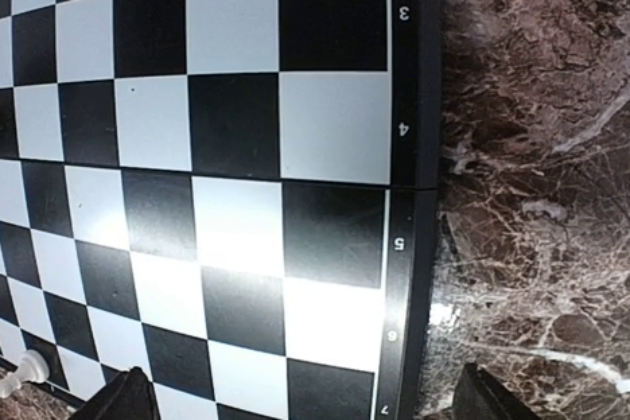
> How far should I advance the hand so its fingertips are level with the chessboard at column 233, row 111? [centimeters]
7.1 cm
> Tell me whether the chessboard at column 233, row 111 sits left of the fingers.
yes
